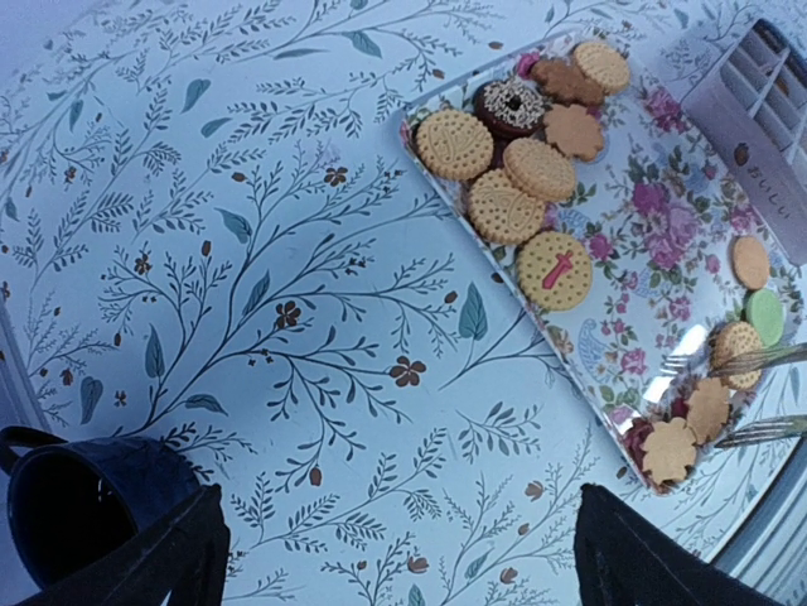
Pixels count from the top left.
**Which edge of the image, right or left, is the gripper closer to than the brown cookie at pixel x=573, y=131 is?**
left

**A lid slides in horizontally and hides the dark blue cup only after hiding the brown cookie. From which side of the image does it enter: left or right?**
right

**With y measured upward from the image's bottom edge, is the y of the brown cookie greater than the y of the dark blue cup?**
yes

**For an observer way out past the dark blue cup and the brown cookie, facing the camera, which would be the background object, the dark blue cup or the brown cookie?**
the dark blue cup

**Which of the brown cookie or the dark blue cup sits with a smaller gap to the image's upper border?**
the brown cookie

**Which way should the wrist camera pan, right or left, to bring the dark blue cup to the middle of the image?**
left

